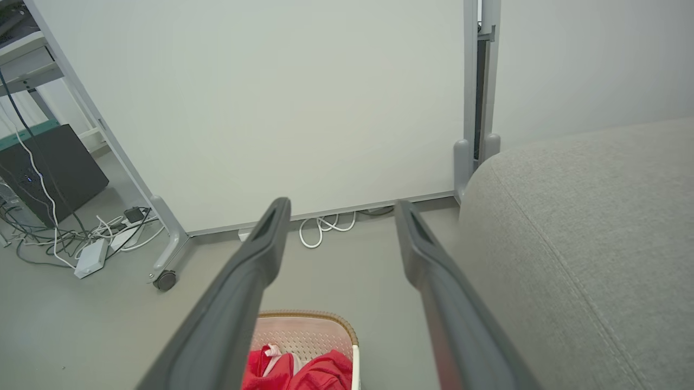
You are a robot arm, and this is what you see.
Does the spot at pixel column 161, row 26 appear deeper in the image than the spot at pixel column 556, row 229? Yes
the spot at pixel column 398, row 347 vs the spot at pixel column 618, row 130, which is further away The spot at pixel column 398, row 347
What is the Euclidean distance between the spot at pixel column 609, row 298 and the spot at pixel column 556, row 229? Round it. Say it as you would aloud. Three inches
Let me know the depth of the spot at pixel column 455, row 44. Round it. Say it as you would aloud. Twenty-three inches
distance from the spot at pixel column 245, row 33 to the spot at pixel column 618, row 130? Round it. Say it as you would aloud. Twenty-nine inches
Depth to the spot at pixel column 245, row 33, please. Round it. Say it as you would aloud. Twenty-three inches
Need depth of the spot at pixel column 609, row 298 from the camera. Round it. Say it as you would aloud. Eight inches
